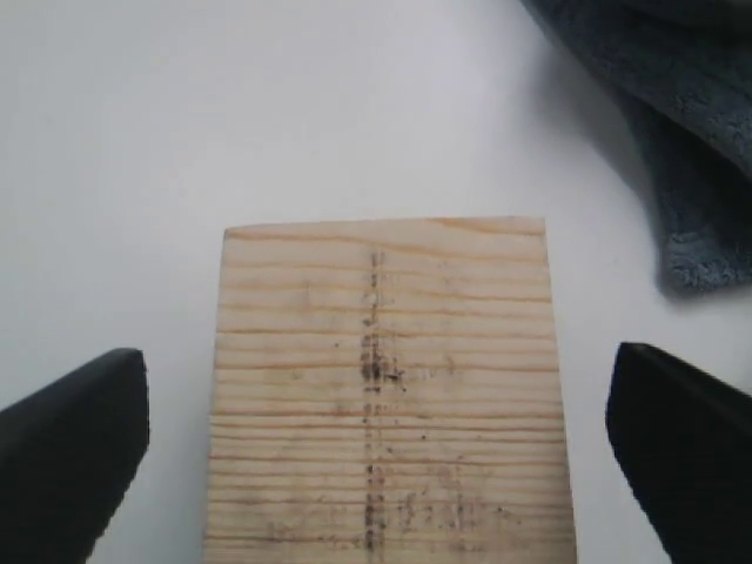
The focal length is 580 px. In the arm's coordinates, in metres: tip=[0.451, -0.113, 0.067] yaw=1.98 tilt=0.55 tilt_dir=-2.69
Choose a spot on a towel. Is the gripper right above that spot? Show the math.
Towel: pixel (672, 59)
Going straight down, the gripper lands at: (382, 407)
Error right in the image ≈ 0.099 m
Error up in the image ≈ 0.114 m
Image right, in the arm's axes = (cos(yaw), sin(yaw)) = (cos(1.98), sin(1.98)) = (-0.398, 0.917)
Image up, in the arm's axes = (-sin(yaw), cos(yaw)) = (-0.917, -0.398)
Move = error right × image right + error up × image up = 0.099 × (-0.398, 0.917) + 0.114 × (-0.917, -0.398) = (-0.144, 0.045) m
New position = tip + move = (0.451, -0.113) + (-0.144, 0.045) = (0.307, -0.068) m
Length of the move = √((-0.144)² + 0.045²) = 0.151 m
Lined up (within 0.02 m)? 0.151 ≥ 0.02, so no
